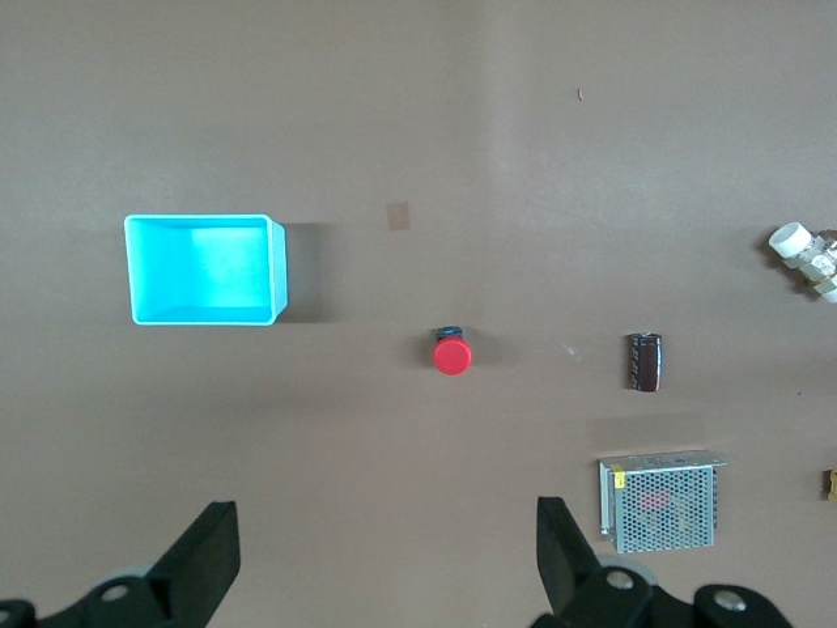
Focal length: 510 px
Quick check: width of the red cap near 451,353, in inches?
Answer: Best guess: 1.5 in.
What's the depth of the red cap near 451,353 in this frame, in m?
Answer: 0.501 m.
